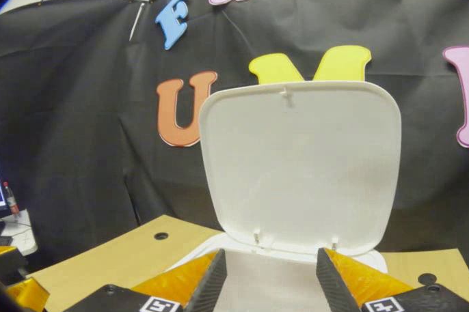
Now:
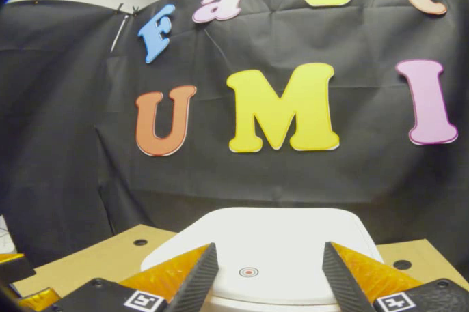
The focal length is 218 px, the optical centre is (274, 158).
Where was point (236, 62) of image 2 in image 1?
[258, 45]
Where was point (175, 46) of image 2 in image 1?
[193, 31]
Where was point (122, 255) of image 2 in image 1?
[144, 249]
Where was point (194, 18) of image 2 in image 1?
[211, 0]
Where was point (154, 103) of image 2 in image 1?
[174, 91]
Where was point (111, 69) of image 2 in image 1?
[131, 58]
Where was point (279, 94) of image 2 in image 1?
[308, 80]
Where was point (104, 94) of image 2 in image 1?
[124, 83]
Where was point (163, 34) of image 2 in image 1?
[180, 19]
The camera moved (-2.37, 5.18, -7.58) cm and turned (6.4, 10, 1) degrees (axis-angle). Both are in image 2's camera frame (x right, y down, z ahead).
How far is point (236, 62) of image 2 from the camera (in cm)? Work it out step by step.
Same point in image 1: (258, 45)
Lens distortion: too large to triangulate
Estimated depth ≈ 69.9 cm
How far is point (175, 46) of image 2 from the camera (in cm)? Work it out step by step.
Same point in image 1: (193, 31)
Lens distortion: too large to triangulate
Estimated depth ≈ 76.5 cm
